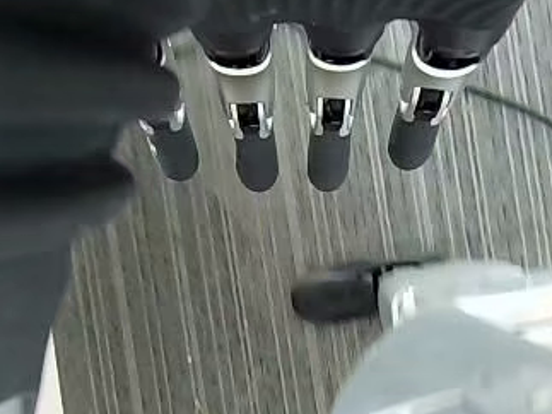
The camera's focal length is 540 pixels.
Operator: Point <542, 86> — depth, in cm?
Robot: 61.6 cm.
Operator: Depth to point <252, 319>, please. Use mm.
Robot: 666 mm.
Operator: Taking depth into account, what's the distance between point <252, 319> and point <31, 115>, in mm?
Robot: 620 mm.
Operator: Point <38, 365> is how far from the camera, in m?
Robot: 0.100 m.
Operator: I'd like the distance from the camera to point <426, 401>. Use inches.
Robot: 7.0 in.
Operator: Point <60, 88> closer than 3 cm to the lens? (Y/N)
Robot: N.
